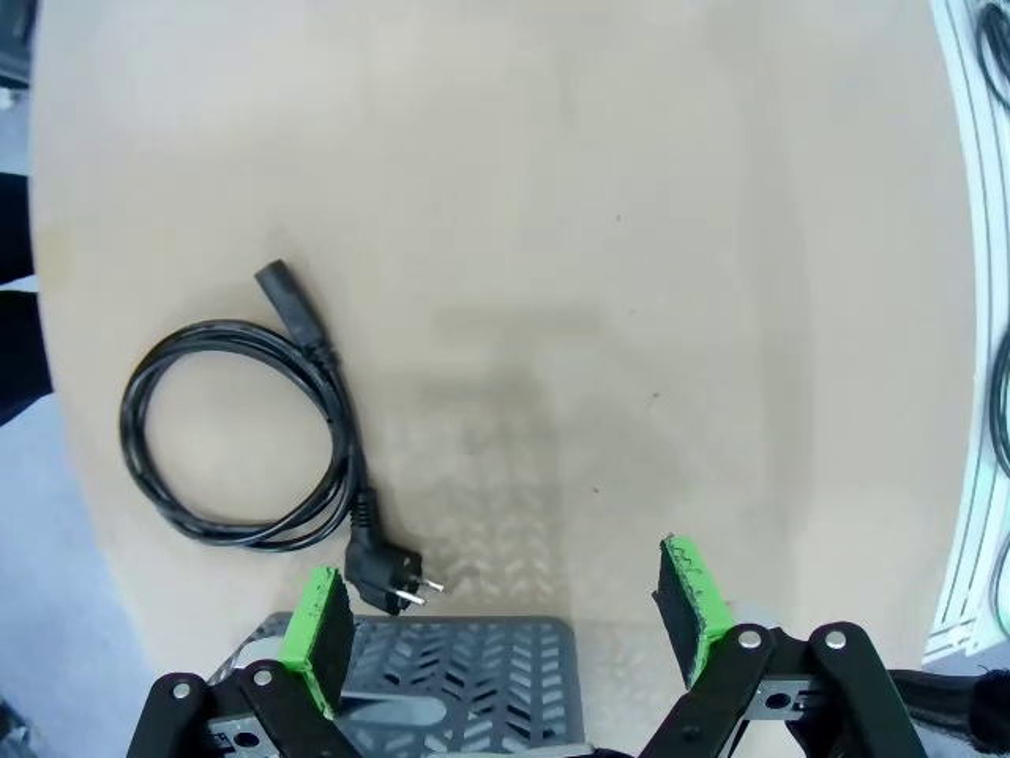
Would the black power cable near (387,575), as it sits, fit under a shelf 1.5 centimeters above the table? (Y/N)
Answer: N
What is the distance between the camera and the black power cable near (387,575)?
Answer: about 28 centimeters
